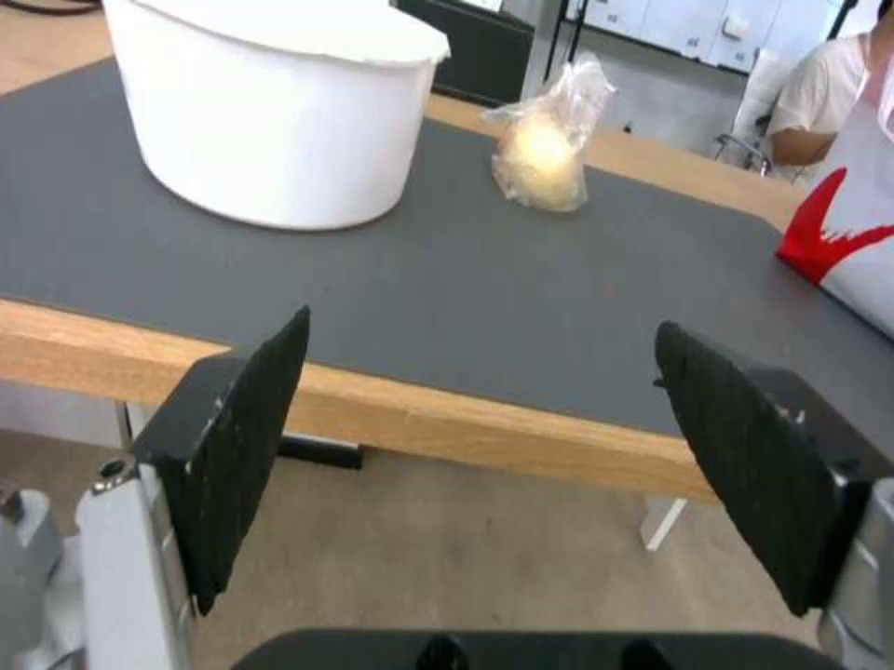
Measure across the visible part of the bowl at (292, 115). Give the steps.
True span ≈ 17.9 cm
Edges: (130, 115), (423, 115)
Apparent span = 423 - 130 = 293 px
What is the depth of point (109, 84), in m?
0.386
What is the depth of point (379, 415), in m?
0.227
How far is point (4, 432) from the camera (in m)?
1.029
